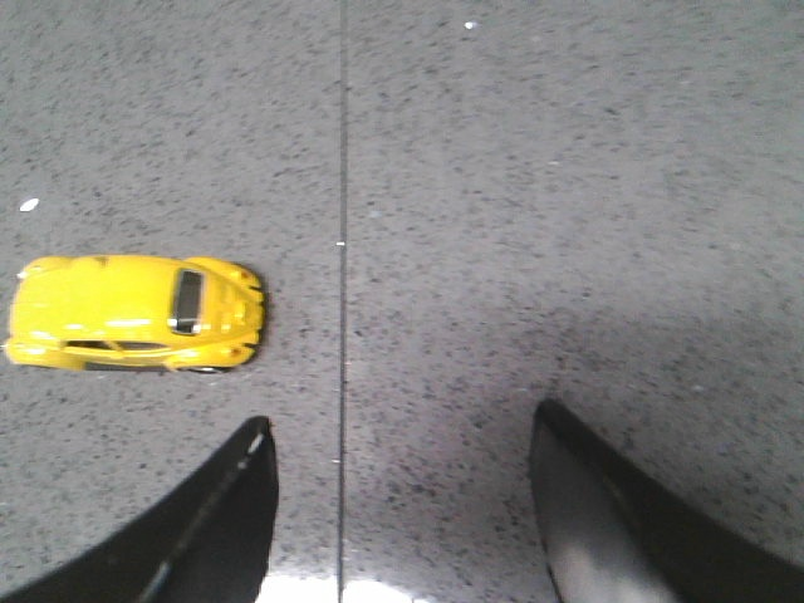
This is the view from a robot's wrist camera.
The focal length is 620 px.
Does the end effector need a leftward or rightward shift to align with the yellow beetle at <93, 310>?
left
How far is the yellow beetle at <93, 310> in front of your fingers, counting only the gripper's forward direction? No need to be exact.
0.12 metres
